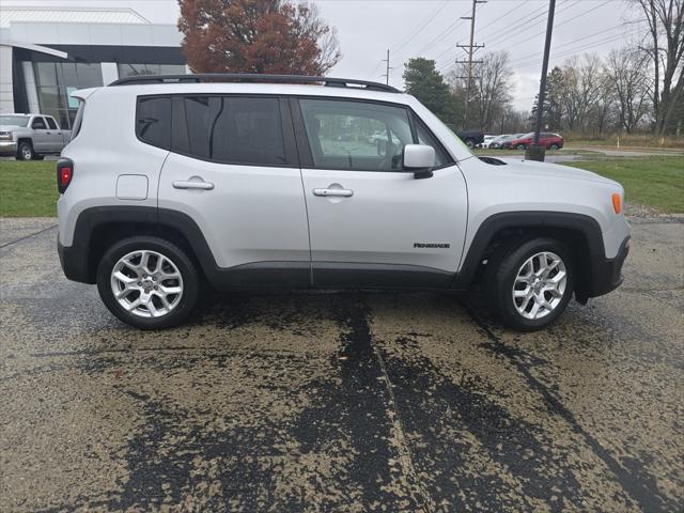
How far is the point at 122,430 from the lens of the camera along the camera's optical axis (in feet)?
8.16

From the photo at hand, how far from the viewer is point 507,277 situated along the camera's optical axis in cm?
358

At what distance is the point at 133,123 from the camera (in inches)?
137

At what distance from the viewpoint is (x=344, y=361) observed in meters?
3.25

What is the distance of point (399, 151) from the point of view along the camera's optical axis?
11.6 ft

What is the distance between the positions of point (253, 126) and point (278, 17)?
23873 millimetres

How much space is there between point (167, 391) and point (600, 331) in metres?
3.23

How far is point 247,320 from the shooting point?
12.9 feet

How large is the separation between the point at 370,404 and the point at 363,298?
1.78 meters

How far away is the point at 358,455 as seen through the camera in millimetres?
2318

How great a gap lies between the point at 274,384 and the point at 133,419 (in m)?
0.80

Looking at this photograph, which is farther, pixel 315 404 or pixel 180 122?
pixel 180 122

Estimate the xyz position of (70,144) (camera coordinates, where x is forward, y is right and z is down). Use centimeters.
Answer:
(358, -202, -83)

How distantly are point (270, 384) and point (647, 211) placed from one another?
8.79m

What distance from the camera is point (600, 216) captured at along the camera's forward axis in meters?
3.56

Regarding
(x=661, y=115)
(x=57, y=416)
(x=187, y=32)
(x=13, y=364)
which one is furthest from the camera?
(x=661, y=115)

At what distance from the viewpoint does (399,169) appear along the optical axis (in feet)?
11.4

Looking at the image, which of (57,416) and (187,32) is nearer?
(57,416)

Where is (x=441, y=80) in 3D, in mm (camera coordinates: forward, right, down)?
(62312, 12908, -22710)

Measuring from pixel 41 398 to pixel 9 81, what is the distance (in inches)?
1521

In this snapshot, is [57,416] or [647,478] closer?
[647,478]

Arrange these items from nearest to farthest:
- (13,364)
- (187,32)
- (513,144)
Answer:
(13,364) < (187,32) < (513,144)

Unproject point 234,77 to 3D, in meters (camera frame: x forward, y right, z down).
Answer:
(3.62, -0.81, -1.34)
